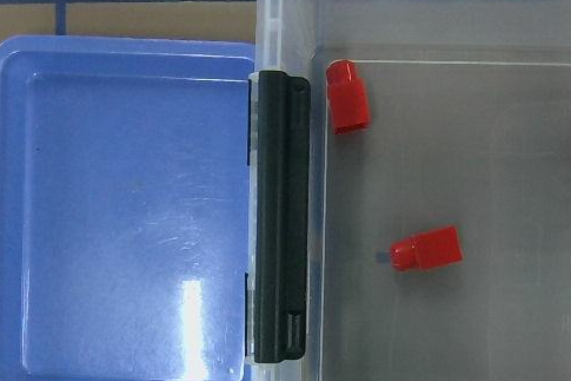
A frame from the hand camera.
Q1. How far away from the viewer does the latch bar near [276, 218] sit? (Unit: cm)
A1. 33.7cm

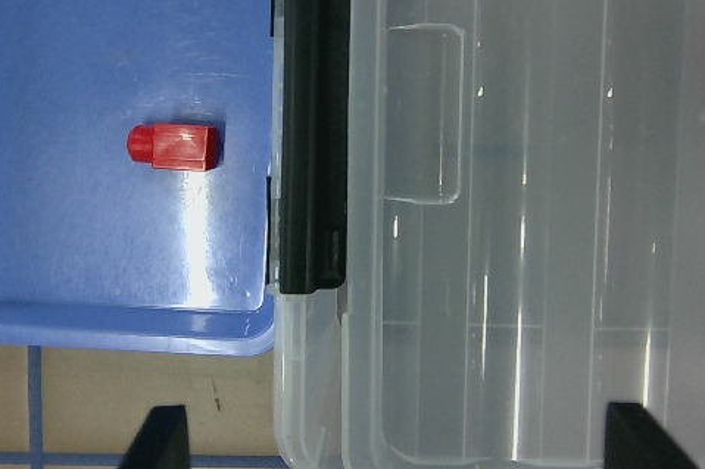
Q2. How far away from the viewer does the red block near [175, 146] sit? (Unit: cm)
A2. 46.6cm

